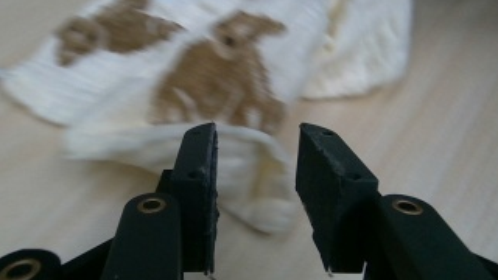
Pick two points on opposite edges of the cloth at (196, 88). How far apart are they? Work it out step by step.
True span ~ 19.6 cm
Opposite edges: (3, 88), (369, 88)
Span in the image = 369 - 3 = 366 px
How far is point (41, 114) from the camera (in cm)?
16.8
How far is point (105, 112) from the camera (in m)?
0.139
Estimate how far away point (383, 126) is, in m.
0.175
